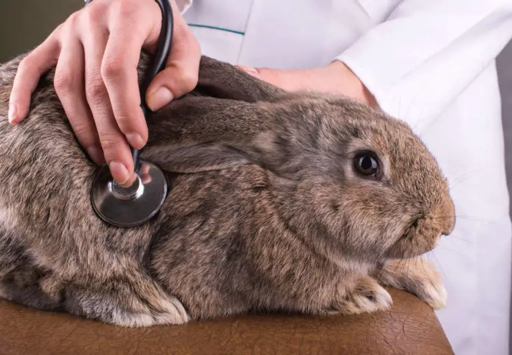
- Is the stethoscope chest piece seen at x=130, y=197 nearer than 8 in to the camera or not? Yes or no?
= no
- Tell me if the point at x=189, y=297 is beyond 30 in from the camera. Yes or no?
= no
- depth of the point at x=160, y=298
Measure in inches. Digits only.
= 17.5
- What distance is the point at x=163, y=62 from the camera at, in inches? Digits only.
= 18.1
